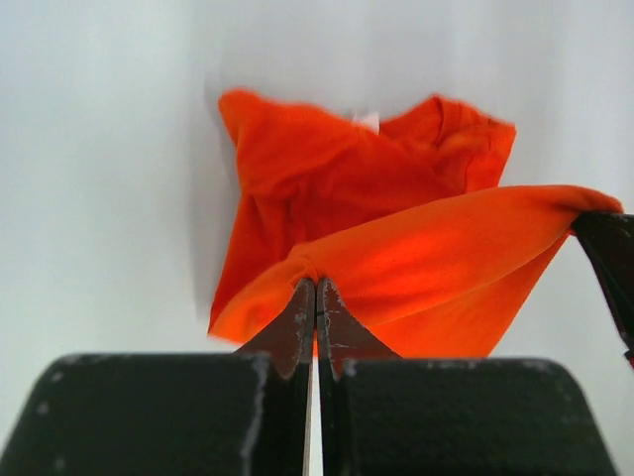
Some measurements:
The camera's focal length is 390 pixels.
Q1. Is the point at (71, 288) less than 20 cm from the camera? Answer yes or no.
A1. no

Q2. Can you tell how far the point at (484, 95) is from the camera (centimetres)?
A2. 32.8 cm

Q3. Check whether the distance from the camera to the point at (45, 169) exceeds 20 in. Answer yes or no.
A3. no

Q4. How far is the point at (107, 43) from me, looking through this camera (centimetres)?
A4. 26.0 cm

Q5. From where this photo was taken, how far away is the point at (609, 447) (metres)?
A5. 0.382 m

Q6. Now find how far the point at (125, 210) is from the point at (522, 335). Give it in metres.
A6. 0.347 m

